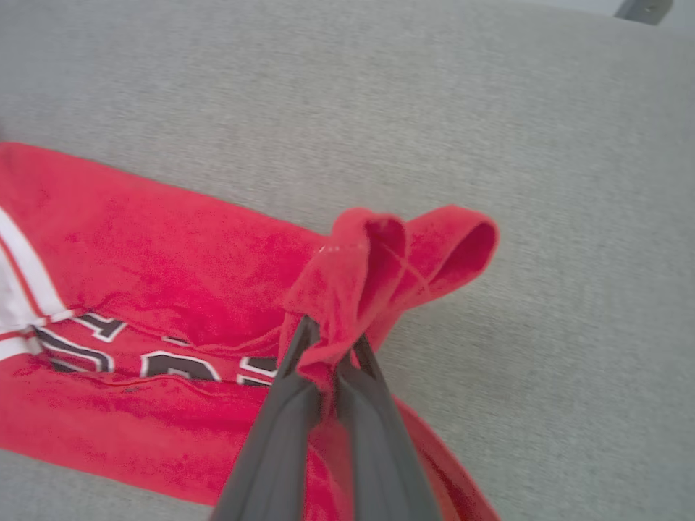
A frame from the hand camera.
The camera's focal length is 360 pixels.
Tell me: the spot at <601, 368> or the spot at <39, 50>, which is nearer the camera? Use a full sentence.
Answer:
Comparing how far the spot at <601, 368> and the spot at <39, 50> are from the camera, the nearer is the spot at <601, 368>.
Work out how far the spot at <119, 45> is from the camera's viewpoint. Answer in metres. Use a full sentence.
Answer:
As far as I can tell, the spot at <119, 45> is 0.250 meters from the camera.
Check which of the spot at <656, 124> and the spot at <68, 250> is farther from the camera. Use a full sentence.
Answer:
Comparing the spot at <68, 250> and the spot at <656, 124>, the more distant object is the spot at <656, 124>.
Along the viewing direction, how far away is the spot at <19, 208> in metres? Use a full sentence.
Answer:
From the lens, the spot at <19, 208> is about 0.191 meters away.
How far away from the viewer does the spot at <545, 432> sit in metres? Use a full sentence.
Answer:
Seen from the camera, the spot at <545, 432> lies at a depth of 0.180 meters.
I'm wondering how far the spot at <68, 250> is from the spot at <19, 208>. Answer in metres. Use a full sentence.
Answer:
The distance of the spot at <19, 208> from the spot at <68, 250> is about 0.045 meters.
If I drew a straight line from the spot at <545, 432> to the spot at <119, 45>, how long would it be in metres? Use a full sentence.
Answer:
The estimated distance from the spot at <119, 45> to the spot at <545, 432> is 0.374 meters.
